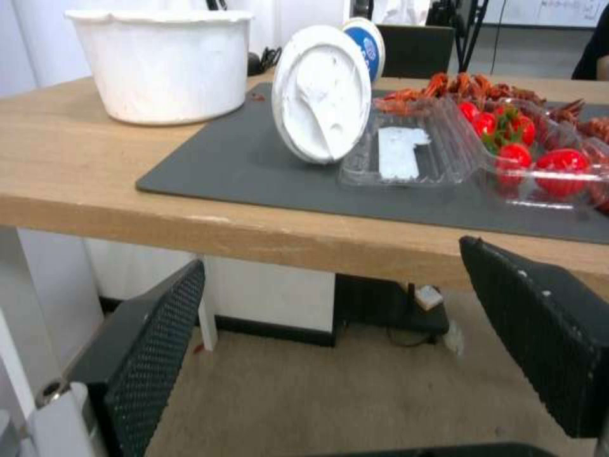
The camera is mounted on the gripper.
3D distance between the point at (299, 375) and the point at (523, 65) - 270 centimetres
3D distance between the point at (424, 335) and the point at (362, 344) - 24 centimetres
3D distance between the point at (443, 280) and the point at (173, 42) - 32 centimetres
